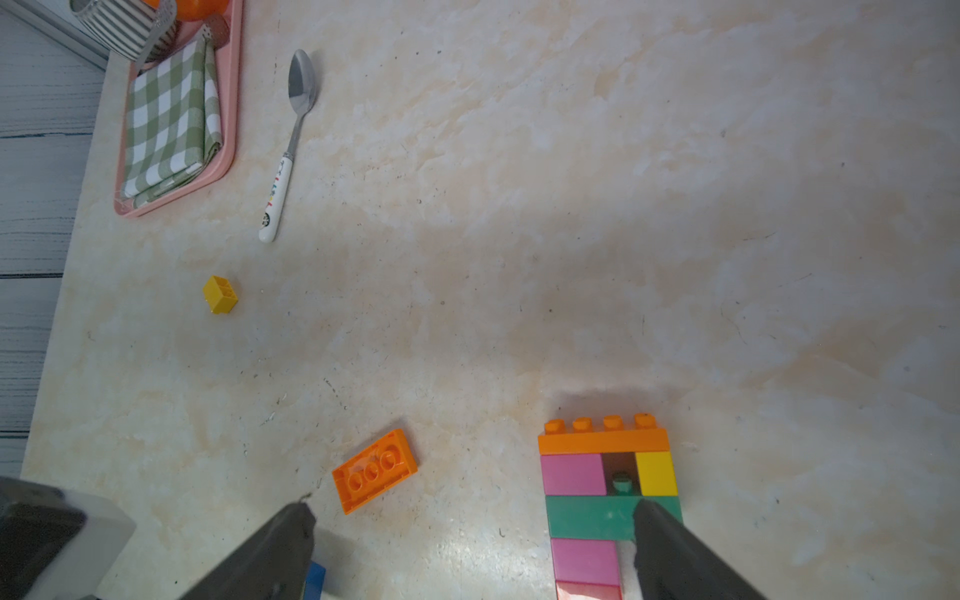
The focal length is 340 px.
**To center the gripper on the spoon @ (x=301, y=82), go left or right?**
Left

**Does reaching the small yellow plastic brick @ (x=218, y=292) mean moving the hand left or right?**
Left

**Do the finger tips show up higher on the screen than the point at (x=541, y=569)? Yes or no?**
Yes

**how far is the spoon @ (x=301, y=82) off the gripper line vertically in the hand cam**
134 mm up

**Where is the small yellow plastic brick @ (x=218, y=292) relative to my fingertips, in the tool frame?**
252 mm left, then 38 mm down, then 241 mm forward

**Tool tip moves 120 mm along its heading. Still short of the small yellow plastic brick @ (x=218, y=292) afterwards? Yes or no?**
Yes

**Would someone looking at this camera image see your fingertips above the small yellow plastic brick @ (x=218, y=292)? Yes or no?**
No

